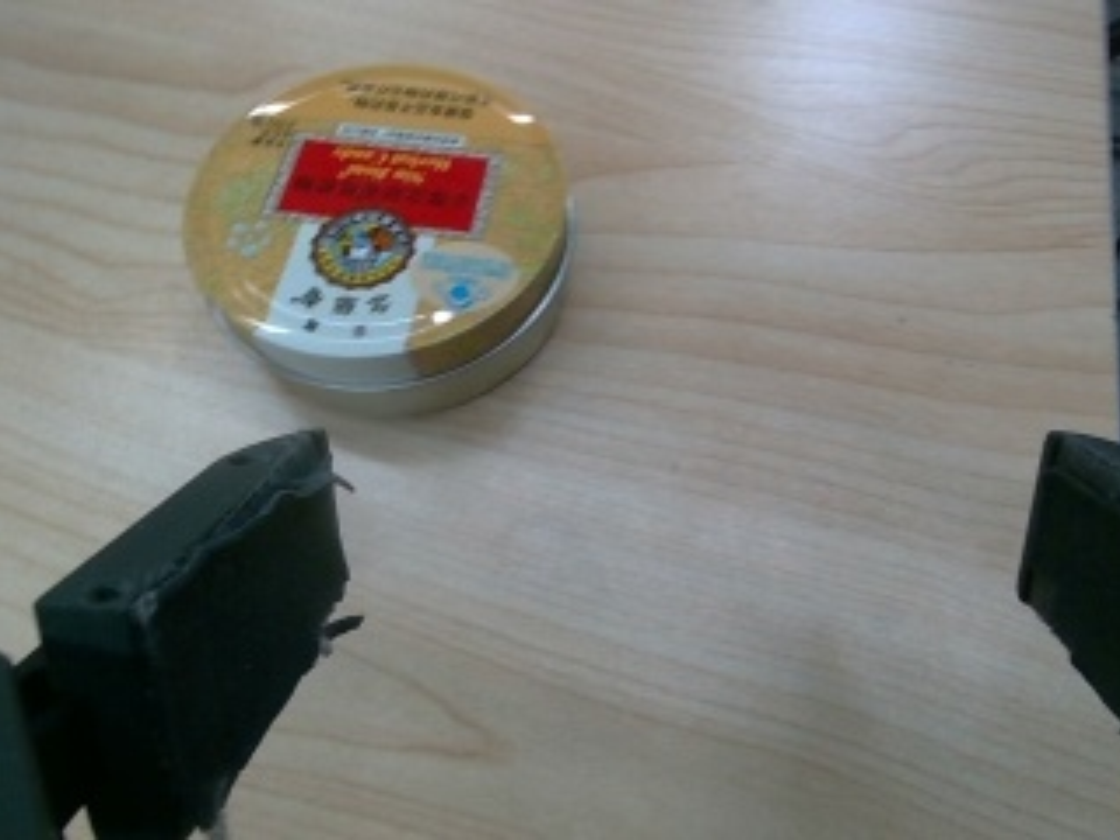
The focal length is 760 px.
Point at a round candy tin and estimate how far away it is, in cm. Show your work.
Location: (379, 232)
Edges: (187, 238), (568, 238)
Span in the image = 568 - 187 = 381 px
Actual span ≈ 6.8 cm
Depth = focal length * actual span / span in the image = 760 * 6.8 / 381 = 13.6 cm
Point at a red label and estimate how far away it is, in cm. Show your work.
Location: (348, 176)
Edges: (288, 174), (480, 195)
Span in the image = sqrt((480 - 288)^2 + (195 - 174)^2) = 193 px
Actual span ≈ 3.6 cm
Depth = focal length * actual span / span in the image = 760 * 3.6 / 193 = 14.2 cm
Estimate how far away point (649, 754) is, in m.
0.121
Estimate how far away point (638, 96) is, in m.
0.187
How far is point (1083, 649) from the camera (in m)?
0.081
